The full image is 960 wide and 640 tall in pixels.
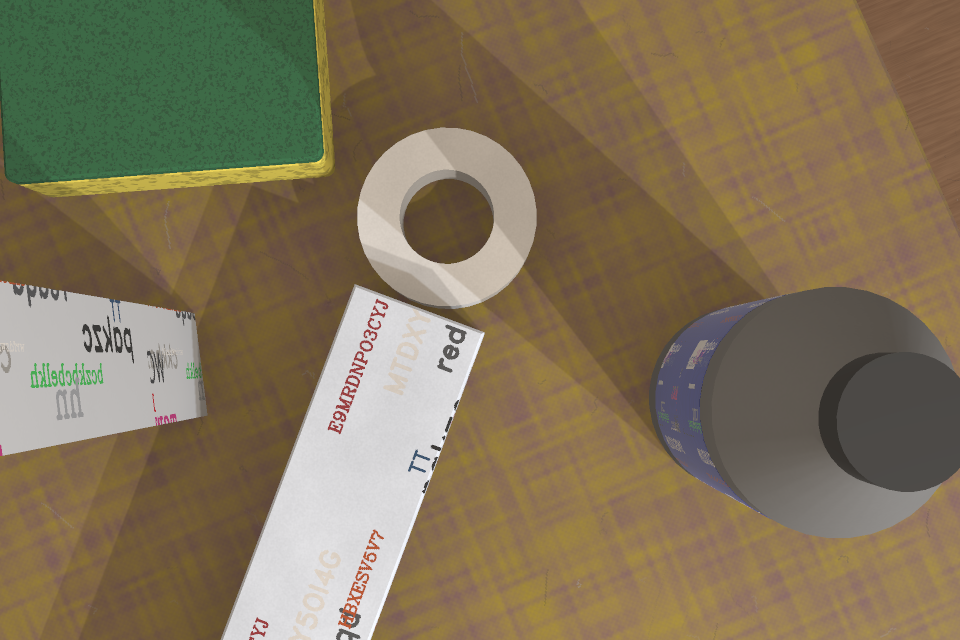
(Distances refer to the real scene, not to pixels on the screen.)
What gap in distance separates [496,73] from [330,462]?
0.150m

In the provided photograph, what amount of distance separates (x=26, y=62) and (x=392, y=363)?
15.4cm

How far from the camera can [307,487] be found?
0.352 m

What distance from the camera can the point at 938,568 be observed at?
0.388 metres

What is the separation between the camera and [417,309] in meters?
0.354

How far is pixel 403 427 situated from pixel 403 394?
0.010 meters

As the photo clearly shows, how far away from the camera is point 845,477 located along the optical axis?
25.7 centimetres

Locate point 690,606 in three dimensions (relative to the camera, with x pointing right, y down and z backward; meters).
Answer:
(0.074, 0.100, -0.388)

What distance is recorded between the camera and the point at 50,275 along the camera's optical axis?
0.393 metres

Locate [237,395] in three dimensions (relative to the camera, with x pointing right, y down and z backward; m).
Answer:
(-0.086, 0.027, -0.391)

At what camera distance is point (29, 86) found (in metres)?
0.360

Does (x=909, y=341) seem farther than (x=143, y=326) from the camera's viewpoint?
No

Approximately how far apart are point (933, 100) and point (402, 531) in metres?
1.183

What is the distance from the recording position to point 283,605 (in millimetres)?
350

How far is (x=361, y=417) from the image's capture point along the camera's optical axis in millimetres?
353

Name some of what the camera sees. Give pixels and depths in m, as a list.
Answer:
- bottle [812,409]: 0.257 m

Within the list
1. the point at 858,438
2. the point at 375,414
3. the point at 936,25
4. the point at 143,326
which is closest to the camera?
the point at 858,438

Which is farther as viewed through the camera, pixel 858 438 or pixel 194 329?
pixel 194 329
